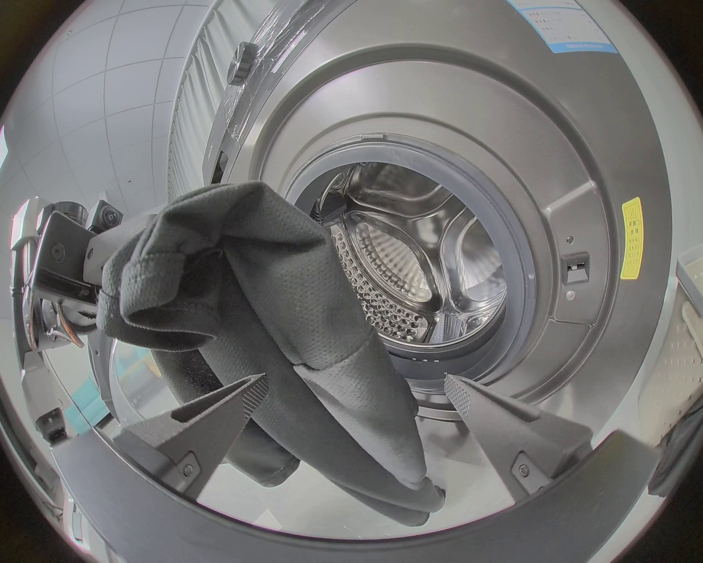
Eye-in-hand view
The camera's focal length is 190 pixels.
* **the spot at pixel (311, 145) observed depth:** 164 mm
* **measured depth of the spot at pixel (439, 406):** 234 mm
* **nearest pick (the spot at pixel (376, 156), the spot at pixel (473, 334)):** the spot at pixel (376, 156)
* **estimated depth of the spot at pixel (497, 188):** 99 mm
